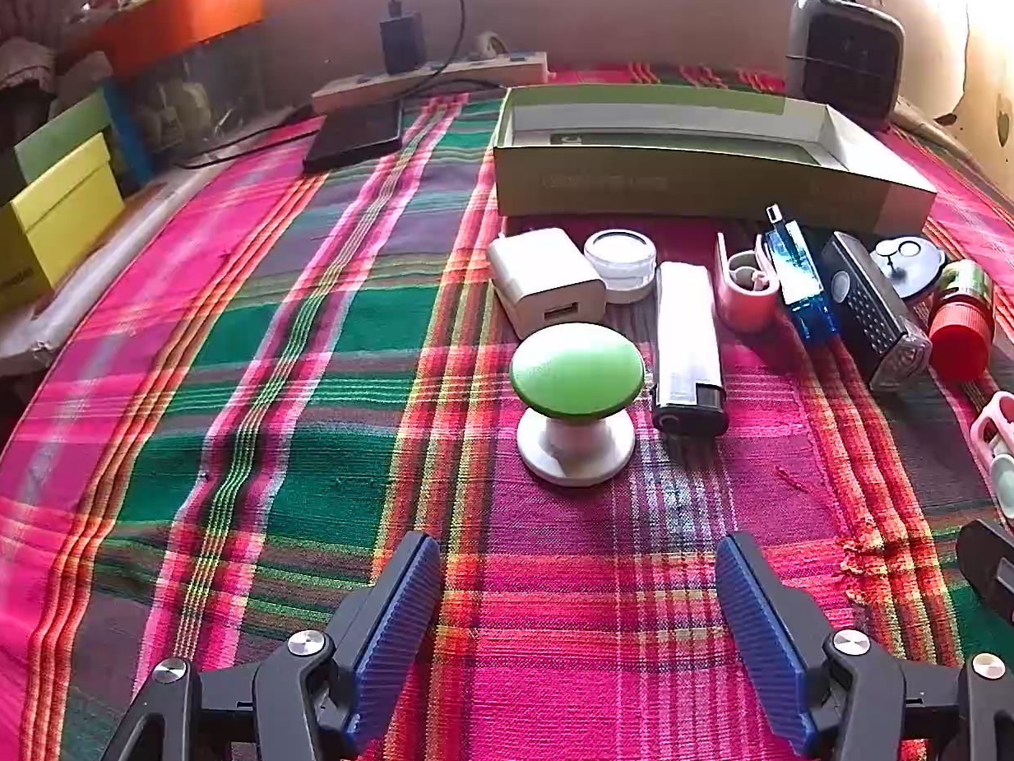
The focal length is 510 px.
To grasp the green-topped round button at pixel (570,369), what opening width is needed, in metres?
0.033 metres.

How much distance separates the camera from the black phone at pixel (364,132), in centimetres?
32.6 centimetres.

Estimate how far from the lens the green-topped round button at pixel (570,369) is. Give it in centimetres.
12.4 centimetres.

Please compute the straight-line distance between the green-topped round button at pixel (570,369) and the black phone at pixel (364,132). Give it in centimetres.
33.2 centimetres.

